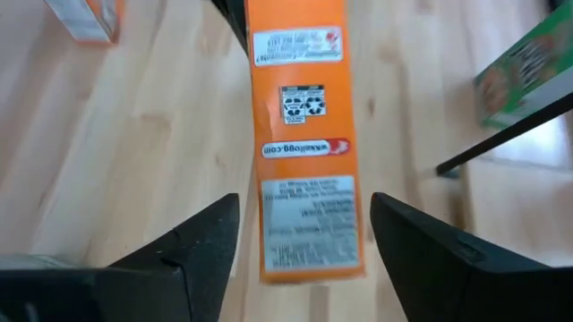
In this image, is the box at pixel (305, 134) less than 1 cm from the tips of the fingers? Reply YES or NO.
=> NO
